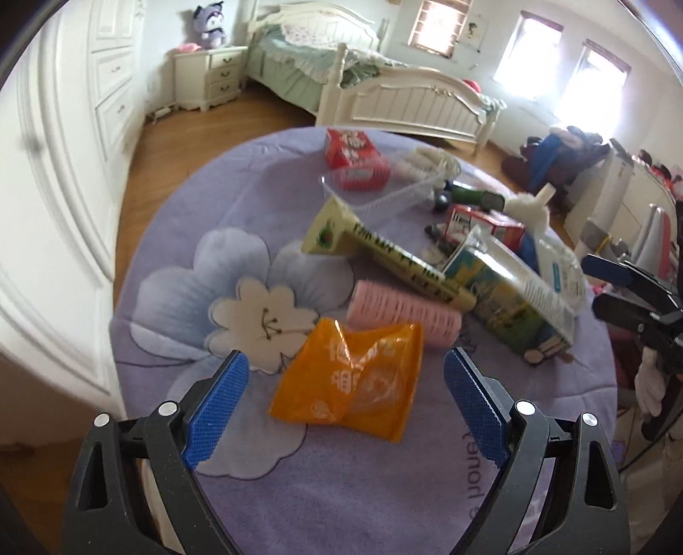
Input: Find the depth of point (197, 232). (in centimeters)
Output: I'd estimate 18.4 cm.
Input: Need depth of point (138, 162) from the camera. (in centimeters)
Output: It's about 112.8 cm away.
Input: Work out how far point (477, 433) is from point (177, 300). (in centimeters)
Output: roughly 17.6 cm
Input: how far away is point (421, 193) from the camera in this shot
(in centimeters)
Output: 26.6 cm or so.
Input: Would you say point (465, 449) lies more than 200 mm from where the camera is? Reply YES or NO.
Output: NO
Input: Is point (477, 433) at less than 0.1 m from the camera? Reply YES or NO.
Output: YES
